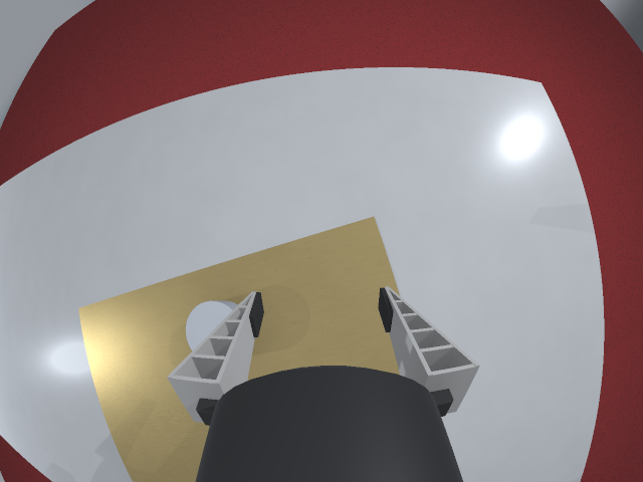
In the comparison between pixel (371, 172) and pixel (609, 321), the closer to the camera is pixel (371, 172).
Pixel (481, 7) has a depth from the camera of 52.5 inches.
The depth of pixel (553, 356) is 8.5 inches.
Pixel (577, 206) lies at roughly 9.7 inches from the camera.
